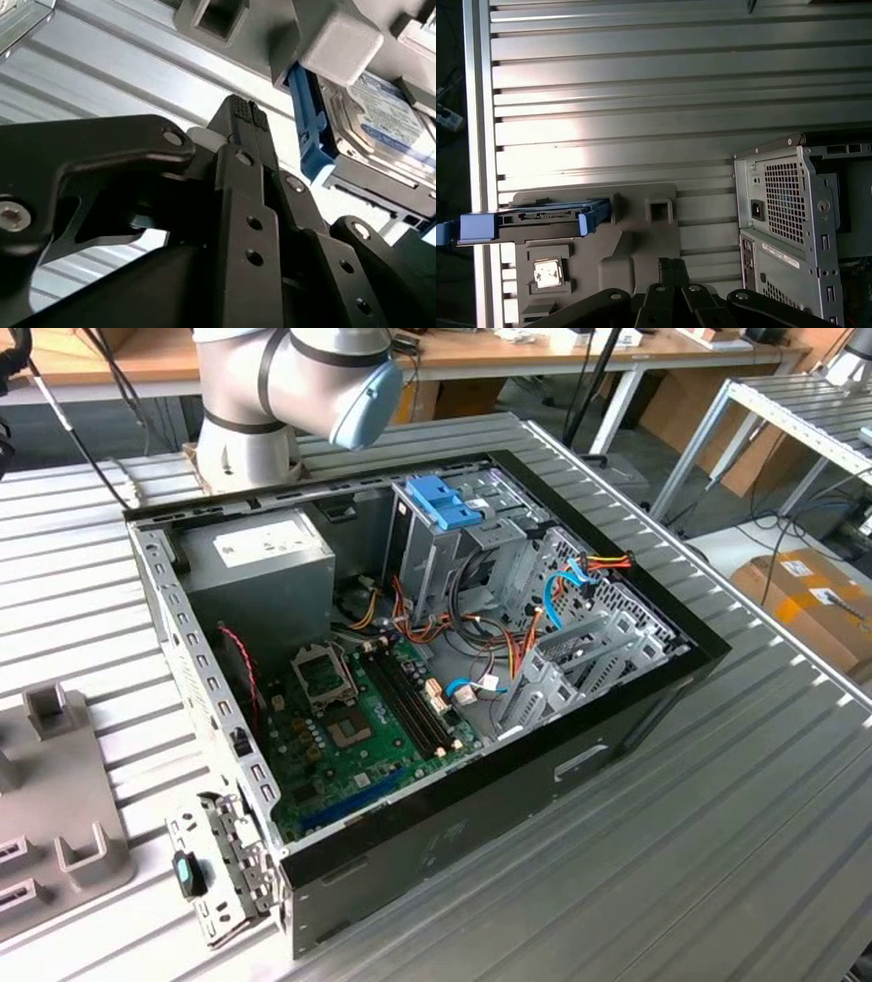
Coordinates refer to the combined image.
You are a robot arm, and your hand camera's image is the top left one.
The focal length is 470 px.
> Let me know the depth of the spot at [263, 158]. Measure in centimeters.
About 13.6 centimeters
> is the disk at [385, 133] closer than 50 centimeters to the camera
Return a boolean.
True
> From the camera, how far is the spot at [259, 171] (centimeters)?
About 12.4 centimeters
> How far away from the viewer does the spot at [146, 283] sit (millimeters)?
About 78 millimeters
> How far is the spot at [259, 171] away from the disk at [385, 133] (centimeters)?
About 16.5 centimeters
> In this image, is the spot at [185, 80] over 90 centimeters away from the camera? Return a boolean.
False
